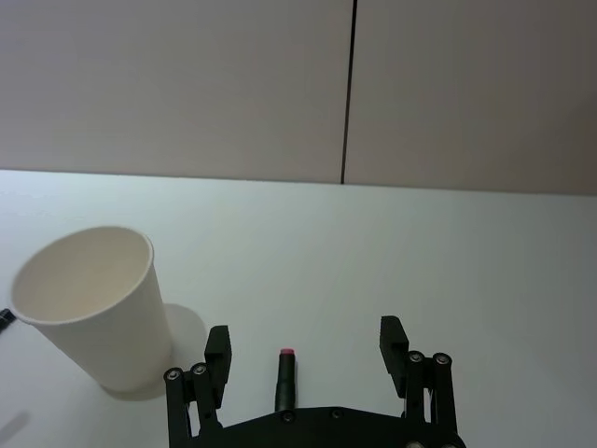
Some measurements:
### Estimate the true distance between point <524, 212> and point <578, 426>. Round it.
Point <524, 212> and point <578, 426> sit about 26 cm from each other.

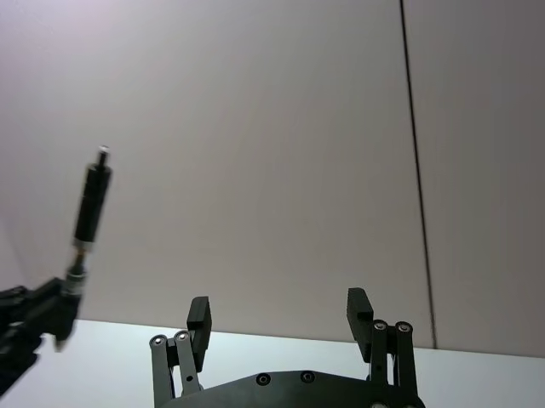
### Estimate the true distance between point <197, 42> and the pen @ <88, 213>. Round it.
Point <197, 42> and the pen @ <88, 213> sit about 41 cm from each other.

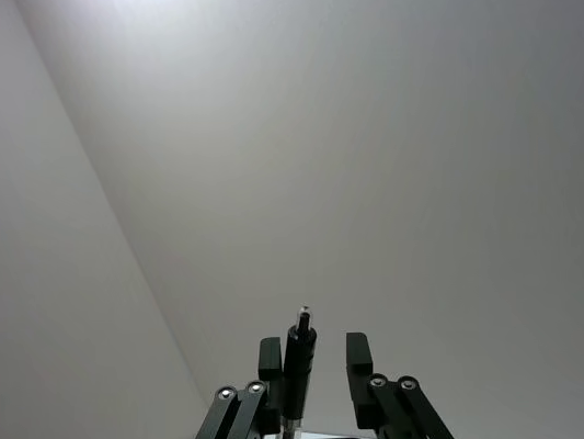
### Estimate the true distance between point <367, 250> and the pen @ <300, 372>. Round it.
Point <367, 250> and the pen @ <300, 372> sit about 43 cm from each other.

